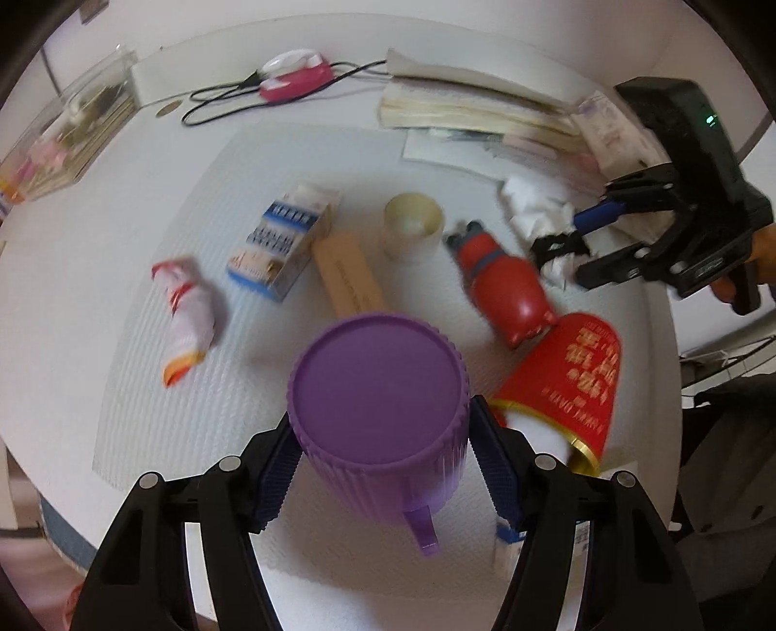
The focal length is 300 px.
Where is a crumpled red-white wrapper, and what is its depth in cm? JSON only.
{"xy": [187, 316], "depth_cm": 14.1}
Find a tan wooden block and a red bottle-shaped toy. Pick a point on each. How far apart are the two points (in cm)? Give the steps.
Tan wooden block: at (349, 277), depth ~ 17.1 cm
Red bottle-shaped toy: at (505, 287), depth ~ 15.7 cm
Gap in the image plane ~ 8.8 cm
Depth gap = 17.1 - 15.7 = 1.4 cm
Distance = sqrt(gap in the image plane**2 + depth gap**2) = sqrt(8.8**2 + 1.4**2) = 8.9 cm
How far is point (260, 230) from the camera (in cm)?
16.5
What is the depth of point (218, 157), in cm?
22.2
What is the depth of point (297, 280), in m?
0.184
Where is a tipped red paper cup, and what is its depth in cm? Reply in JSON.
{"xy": [568, 384], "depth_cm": 11.7}
